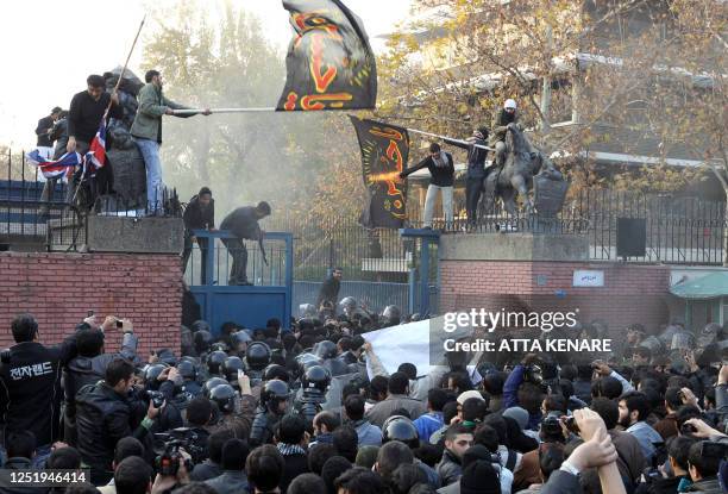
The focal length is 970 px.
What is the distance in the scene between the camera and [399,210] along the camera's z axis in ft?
61.7

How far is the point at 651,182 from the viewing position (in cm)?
3200

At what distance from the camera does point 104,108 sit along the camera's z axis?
44.9 ft

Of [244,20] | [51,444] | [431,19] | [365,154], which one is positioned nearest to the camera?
[51,444]

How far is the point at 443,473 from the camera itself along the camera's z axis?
589 cm

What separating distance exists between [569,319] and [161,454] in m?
12.0

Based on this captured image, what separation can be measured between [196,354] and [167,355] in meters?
2.61

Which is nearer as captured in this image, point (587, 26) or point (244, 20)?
point (587, 26)

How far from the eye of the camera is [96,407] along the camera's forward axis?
6273mm

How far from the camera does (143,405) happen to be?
6500 millimetres

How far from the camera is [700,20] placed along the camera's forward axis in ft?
85.2

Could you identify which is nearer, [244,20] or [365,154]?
[365,154]

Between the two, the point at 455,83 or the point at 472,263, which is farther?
the point at 455,83

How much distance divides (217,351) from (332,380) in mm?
1523

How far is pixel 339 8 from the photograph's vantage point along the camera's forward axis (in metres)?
13.7

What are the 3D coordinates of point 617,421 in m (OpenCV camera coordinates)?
(1.83, 1.26, 6.99)

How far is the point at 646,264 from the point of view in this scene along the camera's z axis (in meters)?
19.7

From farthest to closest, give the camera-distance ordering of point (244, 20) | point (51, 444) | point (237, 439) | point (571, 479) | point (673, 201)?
point (244, 20)
point (673, 201)
point (51, 444)
point (237, 439)
point (571, 479)

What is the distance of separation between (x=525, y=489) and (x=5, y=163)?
1835 inches

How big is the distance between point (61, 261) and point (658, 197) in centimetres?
1736

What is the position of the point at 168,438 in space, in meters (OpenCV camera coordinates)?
(-1.26, 1.23, 6.23)

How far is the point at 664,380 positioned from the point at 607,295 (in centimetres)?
997

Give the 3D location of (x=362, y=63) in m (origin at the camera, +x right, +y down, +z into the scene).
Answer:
(-0.03, -2.60, 13.75)
